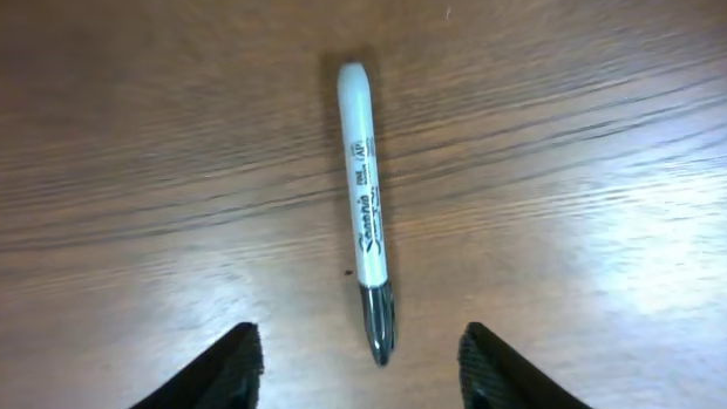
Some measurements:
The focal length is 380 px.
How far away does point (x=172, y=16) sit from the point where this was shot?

about 126 millimetres

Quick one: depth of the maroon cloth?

I'd need a view that shows the maroon cloth, and this one doesn't.

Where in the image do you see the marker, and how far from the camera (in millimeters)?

(x=365, y=205), 142 millimetres

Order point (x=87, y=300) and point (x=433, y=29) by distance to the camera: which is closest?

point (x=433, y=29)

